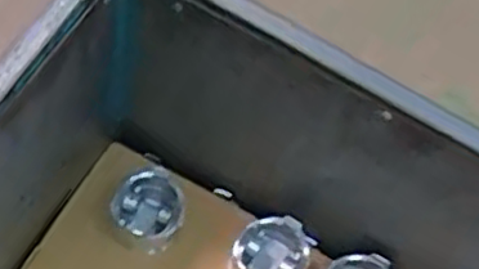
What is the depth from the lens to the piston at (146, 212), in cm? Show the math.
Opposite edges: (171, 174), (127, 236)
Physical size across the line of sight ≈ 7.8 cm
Size in pixels = √((171 − 127)² + (236 − 174)²) = 76 px
Focal length ≈ 790 px
Distance from the camera = focal length × physical size / size in pixels = 790 × 7.8 / 76 = 81.1 cm
